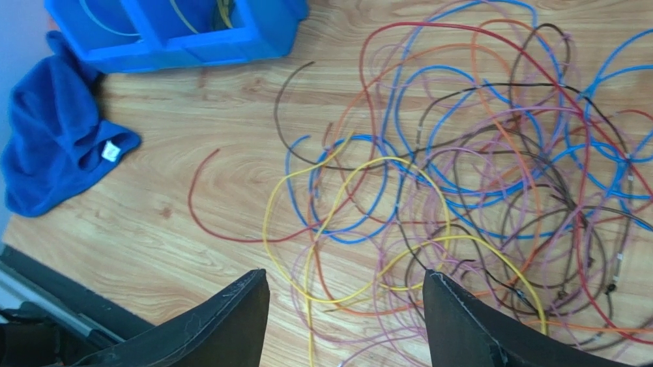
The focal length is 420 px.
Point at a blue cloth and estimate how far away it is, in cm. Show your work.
Position in the image: (53, 163)
Edge pixels: (11, 93), (94, 183)
Span in the image = sqrt((94 - 11)^2 + (183 - 93)^2) = 122 px
Real span: about 17.0 cm
Depth = focal length * real span / span in the image = 420 * 17.0 / 122 = 58.5 cm
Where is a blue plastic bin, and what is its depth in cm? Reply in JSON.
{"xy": [114, 43], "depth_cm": 54.5}
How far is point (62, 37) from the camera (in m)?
0.577
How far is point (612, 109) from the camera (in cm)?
28.3
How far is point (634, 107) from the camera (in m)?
0.277
